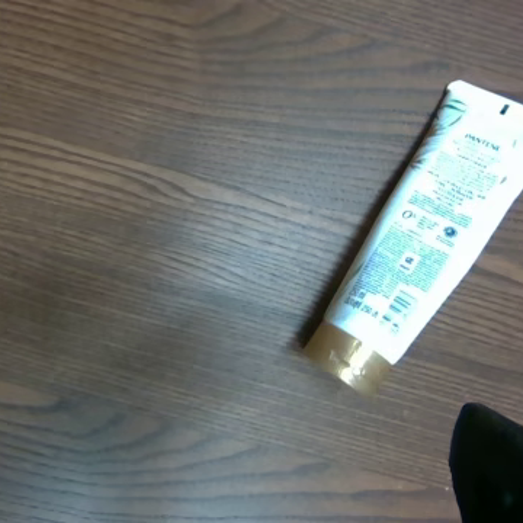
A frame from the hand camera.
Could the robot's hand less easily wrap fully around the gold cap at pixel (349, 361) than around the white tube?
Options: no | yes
no
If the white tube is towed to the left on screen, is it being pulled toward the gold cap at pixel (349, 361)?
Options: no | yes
yes
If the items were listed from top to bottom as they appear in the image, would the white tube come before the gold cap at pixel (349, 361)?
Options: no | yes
yes
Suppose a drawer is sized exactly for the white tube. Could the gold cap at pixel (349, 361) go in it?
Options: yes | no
yes
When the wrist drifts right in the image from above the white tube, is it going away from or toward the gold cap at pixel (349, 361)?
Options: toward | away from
away from
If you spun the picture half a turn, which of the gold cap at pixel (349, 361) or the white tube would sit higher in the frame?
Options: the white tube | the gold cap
the gold cap
